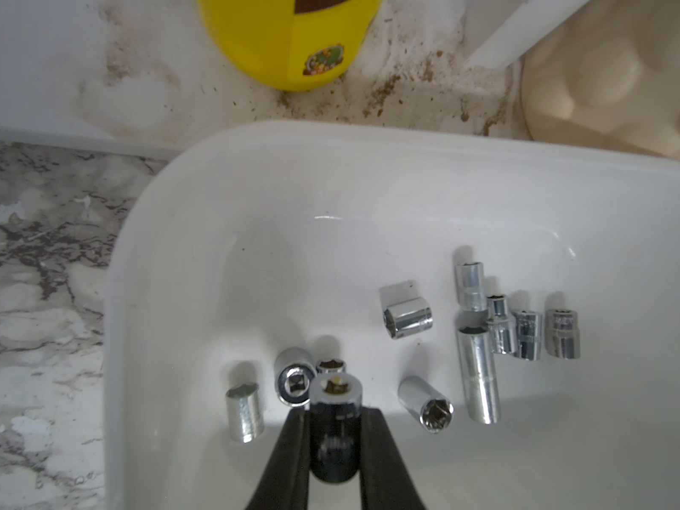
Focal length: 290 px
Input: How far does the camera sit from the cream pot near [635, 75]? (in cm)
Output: 11.4 cm
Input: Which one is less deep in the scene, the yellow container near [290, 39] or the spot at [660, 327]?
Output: the yellow container near [290, 39]
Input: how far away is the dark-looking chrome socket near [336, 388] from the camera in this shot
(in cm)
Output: 8.6 cm
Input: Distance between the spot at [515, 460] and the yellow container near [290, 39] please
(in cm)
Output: 23.0 cm
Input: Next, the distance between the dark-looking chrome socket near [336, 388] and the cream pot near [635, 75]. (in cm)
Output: 15.6 cm
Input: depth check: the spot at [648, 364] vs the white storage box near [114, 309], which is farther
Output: the spot at [648, 364]
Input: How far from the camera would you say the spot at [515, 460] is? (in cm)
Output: 17.1 cm
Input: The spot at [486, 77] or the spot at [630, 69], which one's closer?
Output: the spot at [630, 69]
